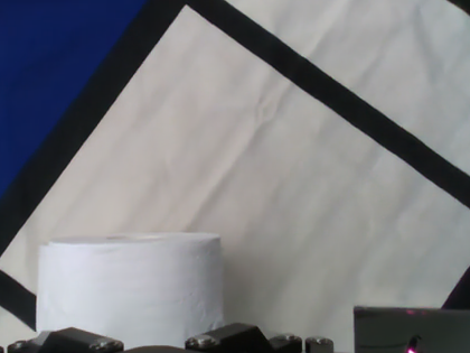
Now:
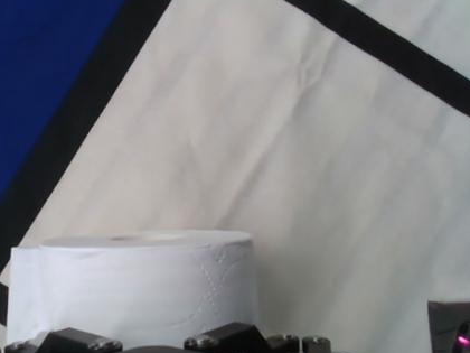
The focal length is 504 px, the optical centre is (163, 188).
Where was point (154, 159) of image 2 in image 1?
[134, 173]
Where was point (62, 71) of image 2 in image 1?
[62, 94]
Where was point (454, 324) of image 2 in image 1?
[375, 325]
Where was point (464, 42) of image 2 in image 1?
[395, 93]
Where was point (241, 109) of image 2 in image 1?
[209, 136]
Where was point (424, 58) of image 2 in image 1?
[361, 105]
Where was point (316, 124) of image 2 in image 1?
[269, 153]
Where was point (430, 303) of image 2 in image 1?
[356, 307]
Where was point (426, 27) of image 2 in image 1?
[366, 79]
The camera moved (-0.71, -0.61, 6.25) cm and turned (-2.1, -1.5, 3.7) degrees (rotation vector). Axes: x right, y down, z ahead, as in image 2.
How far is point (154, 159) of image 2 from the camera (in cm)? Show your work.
Match in image 1: (134, 173)
Lens distortion: small
Corrected for the turn = (134, 173) rotated by (2.1, 1.5, -3.7) degrees = (146, 156)
Shift in x = 146 - 154 = -8 px, too small to triangulate
Depth by eye ≈ 31.9 cm
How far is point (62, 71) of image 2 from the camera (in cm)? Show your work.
Match in image 1: (62, 94)
Lens distortion: small
Corrected for the turn = (62, 94) rotated by (2.1, 1.5, -3.7) degrees = (69, 82)
Shift in y = 82 - 71 = 11 px
Pixels from centre = 82 - 188 = -106 px
Depth = (focal length · move down - pixels from centre · move ahead) / shift = (504 · (-0.61) - (-106) · 6.25) / 11 = (-307.44 - (-662.5)) / 11 = 355.06 / 11 = 32.3 cm
